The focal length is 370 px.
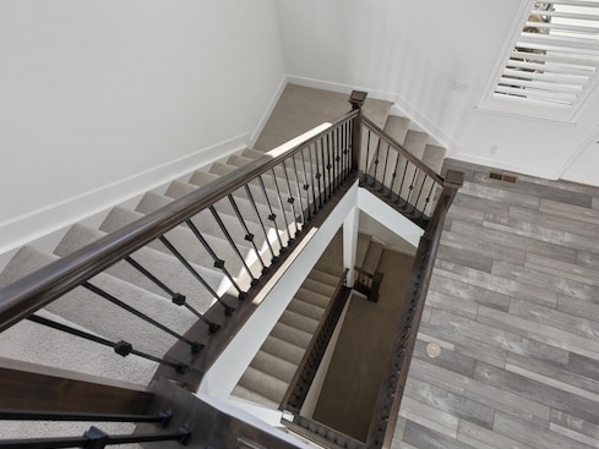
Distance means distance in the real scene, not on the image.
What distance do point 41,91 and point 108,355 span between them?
1.52m

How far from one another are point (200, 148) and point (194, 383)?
2.56 meters

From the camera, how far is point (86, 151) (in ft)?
7.84

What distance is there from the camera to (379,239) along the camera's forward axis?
6.10 meters

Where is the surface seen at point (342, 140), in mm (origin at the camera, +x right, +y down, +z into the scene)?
(335, -674, 2963)

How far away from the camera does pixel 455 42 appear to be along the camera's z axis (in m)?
3.83

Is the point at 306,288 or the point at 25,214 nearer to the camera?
the point at 25,214

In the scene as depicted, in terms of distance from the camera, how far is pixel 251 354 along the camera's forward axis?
2.23m

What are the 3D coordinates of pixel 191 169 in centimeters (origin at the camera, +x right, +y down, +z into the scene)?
(-106, -54, 356)

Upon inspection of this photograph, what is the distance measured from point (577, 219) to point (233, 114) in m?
3.92

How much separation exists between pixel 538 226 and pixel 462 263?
1002 millimetres

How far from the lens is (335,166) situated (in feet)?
9.78

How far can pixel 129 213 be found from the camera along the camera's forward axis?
108 inches

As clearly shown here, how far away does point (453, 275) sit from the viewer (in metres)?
3.79

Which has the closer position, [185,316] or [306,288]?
[185,316]

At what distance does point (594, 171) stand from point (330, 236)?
321cm

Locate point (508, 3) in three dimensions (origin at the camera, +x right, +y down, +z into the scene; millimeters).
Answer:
(1862, -1980, 3373)

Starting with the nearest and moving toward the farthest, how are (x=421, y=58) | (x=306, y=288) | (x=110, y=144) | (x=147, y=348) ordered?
(x=147, y=348) → (x=110, y=144) → (x=421, y=58) → (x=306, y=288)

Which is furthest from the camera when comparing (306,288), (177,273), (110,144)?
(306,288)

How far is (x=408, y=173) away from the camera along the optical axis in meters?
4.26

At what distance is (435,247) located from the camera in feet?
9.52

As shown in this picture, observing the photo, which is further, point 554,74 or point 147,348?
point 554,74

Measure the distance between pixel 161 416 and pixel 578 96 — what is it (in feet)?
14.5
